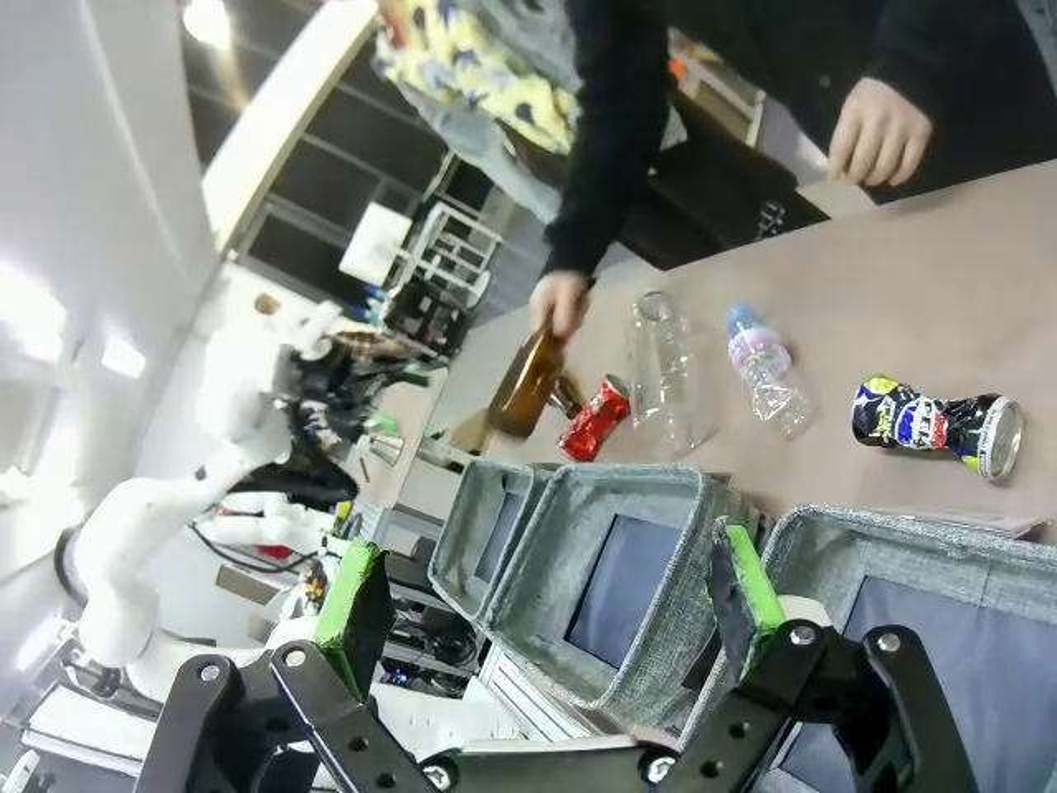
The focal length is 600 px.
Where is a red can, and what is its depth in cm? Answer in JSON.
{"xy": [595, 418], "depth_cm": 80.9}
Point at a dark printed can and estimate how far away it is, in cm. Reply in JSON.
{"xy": [925, 422], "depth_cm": 35.3}
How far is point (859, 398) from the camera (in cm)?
40.4
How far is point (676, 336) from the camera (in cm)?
76.2
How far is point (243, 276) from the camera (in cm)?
523.6
